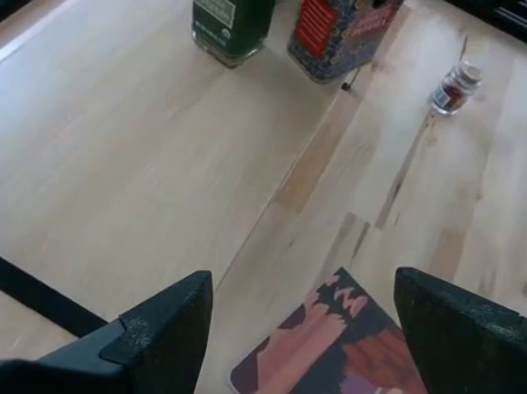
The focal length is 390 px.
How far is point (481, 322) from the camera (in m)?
0.071
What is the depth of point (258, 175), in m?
0.249
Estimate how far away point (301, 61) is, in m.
0.295
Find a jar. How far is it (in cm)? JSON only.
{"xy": [457, 88], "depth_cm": 48.5}
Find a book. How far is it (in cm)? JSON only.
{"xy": [326, 378], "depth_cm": 33.8}
